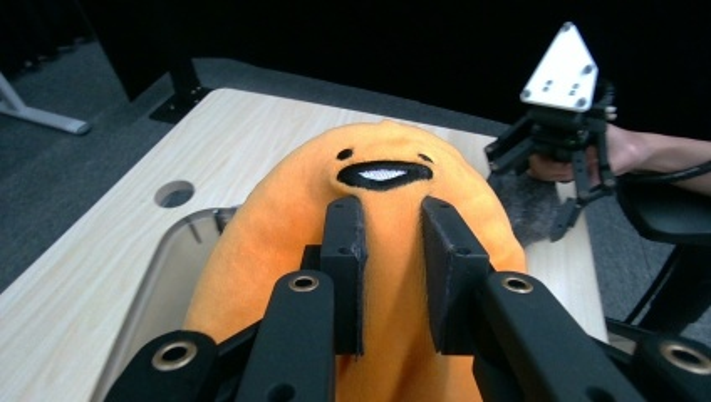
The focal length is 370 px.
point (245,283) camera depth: 0.099 metres.
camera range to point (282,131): 0.561 metres.
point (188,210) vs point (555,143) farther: Point (188,210).
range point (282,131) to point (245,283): 0.487 metres.
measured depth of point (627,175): 0.443 metres.
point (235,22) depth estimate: 1.474 metres.
